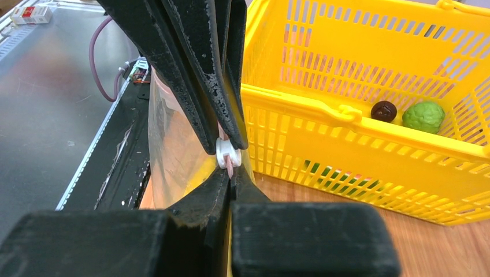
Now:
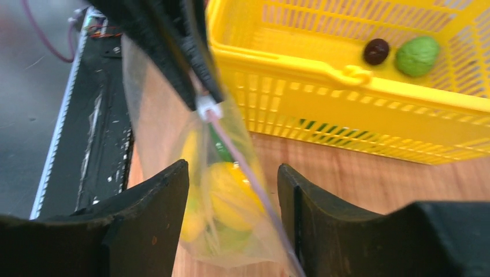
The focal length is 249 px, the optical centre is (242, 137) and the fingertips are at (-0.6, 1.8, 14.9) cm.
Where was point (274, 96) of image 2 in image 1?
[280, 134]
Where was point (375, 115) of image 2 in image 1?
[375, 160]
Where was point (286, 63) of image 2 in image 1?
[288, 100]
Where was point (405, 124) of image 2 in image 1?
[404, 170]
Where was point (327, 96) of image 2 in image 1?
[327, 136]
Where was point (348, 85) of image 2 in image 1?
[341, 121]
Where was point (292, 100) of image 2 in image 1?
[296, 138]
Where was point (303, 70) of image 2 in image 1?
[303, 106]
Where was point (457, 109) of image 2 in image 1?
[450, 152]
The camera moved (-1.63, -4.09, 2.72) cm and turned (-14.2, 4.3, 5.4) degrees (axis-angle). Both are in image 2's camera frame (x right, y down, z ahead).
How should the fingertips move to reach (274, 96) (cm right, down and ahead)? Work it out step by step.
Match in image 1: (280, 134)
Lens distortion: small
With the camera's turn undone = (280, 134) rotated by (14.2, -4.3, -5.4) degrees = (259, 68)
Disparity in y = 68 - 96 = -28 px
Pixels from centre = 68 - 137 = -69 px
Depth = (focal length · move down - pixels from centre · move ahead) / disparity = (249 · (-4.09) - (-69) · 2.72) / (-28) = (-1018.41 - (-187.68)) / (-28) = -830.73 / (-28) = 29.7 cm
Right of the camera = (x - centre x) · depth / focal length = (274 - 242) · 29.7 / 249 = 3.8 cm
Down from the camera = (y - centre y) · depth / focal length = (96 - 137) · 29.7 / 249 = -4.9 cm
From the fingertips = (right, down, depth) - fingertips = (3.8, -4.9, 29.7) - (-0.6, 1.8, 14.9) = (4.4, -6.7, 14.8) cm
Is that point where the fingertips would close? no
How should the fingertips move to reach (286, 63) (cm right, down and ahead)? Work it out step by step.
Match in image 1: (288, 100)
Lens distortion: small
With the camera's turn undone = (288, 100) rotated by (14.2, -4.3, -5.4) degrees = (265, 30)
Disparity in y = 30 - 63 = -33 px
Pixels from centre = 30 - 137 = -107 px
Depth = (focal length · move down - pixels from centre · move ahead) / disparity = (249 · (-4.09) - (-107) · 2.72) / (-33) = (-1018.41 - (-291.04)) / (-33) = -727.37 / (-33) = 22.0 cm
Right of the camera = (x - centre x) · depth / focal length = (286 - 242) · 22.0 / 249 = 3.9 cm
Down from the camera = (y - centre y) · depth / focal length = (63 - 137) · 22.0 / 249 = -6.5 cm
From the fingertips = (right, down, depth) - fingertips = (3.9, -6.5, 22.0) - (-0.6, 1.8, 14.9) = (4.5, -8.3, 7.1) cm
Is that point where the fingertips would close? no
